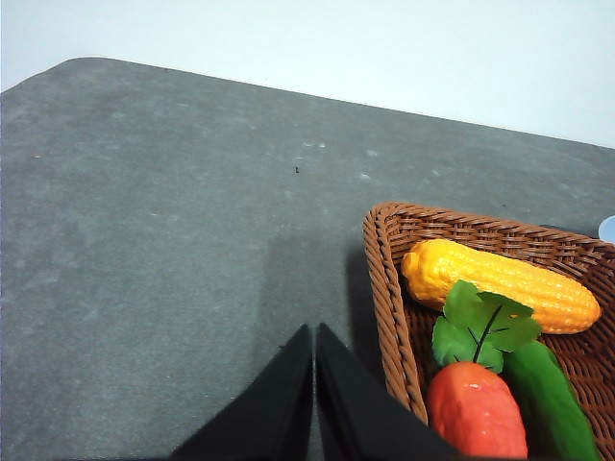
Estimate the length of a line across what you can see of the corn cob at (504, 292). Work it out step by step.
Physical size ≈ 13.5 cm
Edge pixels: (401, 263), (597, 318)
Size in the image = sqrt((597 - 401)^2 + (318 - 263)^2) = 204 px
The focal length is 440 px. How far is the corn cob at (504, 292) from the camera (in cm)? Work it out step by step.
Depth = focal length * physical size / size in the image = 440 * 13.5 / 204 = 29.1 cm
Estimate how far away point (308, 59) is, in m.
0.694
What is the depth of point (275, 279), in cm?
32.5
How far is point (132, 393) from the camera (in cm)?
22.9
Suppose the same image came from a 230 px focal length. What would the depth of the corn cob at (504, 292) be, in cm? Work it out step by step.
Depth = focal length * physical size / size in the image = 230 * 13.5 / 204 = 15.2 cm
